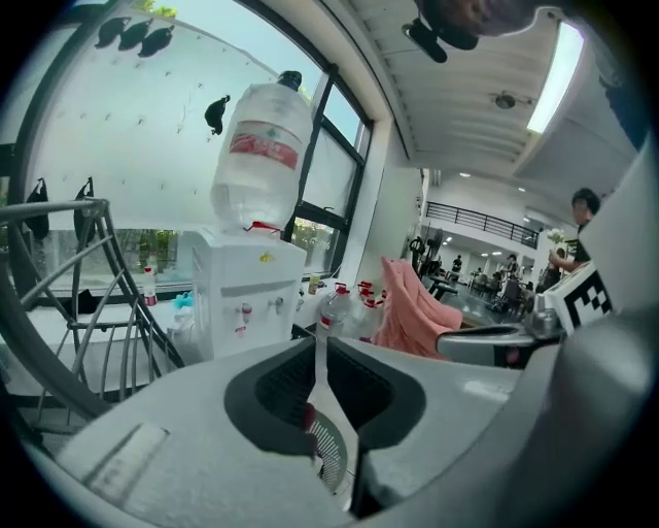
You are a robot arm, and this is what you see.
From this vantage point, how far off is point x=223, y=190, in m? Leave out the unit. 0.321
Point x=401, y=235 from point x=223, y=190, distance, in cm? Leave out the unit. 155.1
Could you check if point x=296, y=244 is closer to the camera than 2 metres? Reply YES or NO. YES
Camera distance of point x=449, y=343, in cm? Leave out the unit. 11.3
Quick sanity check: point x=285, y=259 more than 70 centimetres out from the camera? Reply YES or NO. NO
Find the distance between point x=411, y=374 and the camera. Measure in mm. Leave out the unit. 53
